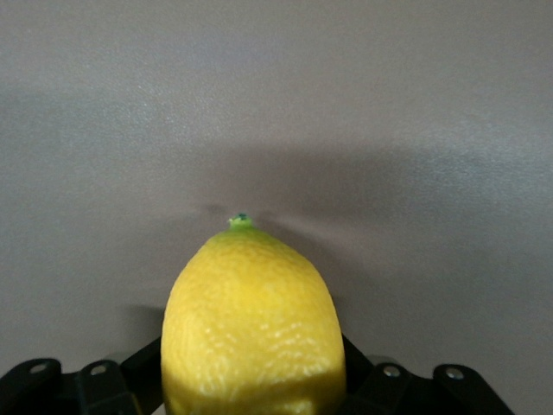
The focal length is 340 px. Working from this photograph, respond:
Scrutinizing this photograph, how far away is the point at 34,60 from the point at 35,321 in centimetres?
11.6

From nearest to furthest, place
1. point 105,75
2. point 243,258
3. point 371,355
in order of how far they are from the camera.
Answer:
point 243,258
point 105,75
point 371,355

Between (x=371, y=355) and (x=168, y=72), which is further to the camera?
(x=371, y=355)

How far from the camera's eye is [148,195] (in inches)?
5.78

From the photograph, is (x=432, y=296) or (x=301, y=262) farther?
(x=432, y=296)

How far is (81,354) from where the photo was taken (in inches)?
6.25

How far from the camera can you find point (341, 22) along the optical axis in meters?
0.136

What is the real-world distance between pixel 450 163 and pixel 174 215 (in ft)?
0.409

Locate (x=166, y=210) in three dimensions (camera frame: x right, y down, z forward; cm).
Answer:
(-5.0, 0.0, 14.8)

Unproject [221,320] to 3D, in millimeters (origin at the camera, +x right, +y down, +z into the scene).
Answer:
(-17, 32, 99)

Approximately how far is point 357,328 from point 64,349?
5.51 inches

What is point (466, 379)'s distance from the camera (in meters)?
0.097

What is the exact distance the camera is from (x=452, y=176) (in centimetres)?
14.8

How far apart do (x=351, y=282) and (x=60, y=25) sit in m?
0.164

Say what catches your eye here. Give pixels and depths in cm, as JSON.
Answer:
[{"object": "lemon", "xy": [252, 321], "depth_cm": 9.9}]

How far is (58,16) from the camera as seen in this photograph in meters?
0.134

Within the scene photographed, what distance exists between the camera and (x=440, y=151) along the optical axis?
0.146 metres

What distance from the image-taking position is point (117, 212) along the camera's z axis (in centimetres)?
14.8
